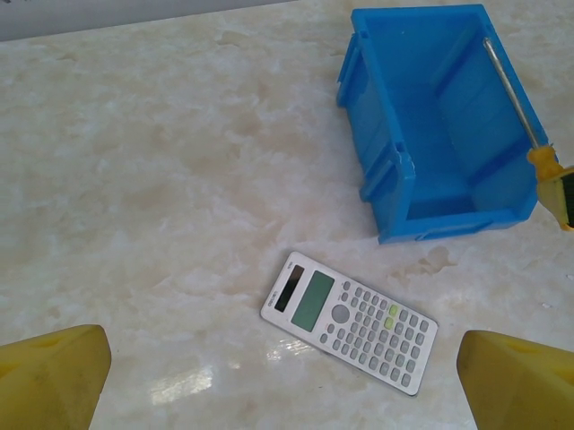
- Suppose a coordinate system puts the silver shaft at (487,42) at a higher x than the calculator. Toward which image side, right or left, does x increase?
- right
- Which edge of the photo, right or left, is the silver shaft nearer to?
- right
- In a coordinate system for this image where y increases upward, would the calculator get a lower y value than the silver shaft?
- yes
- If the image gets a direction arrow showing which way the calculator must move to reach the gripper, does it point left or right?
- left
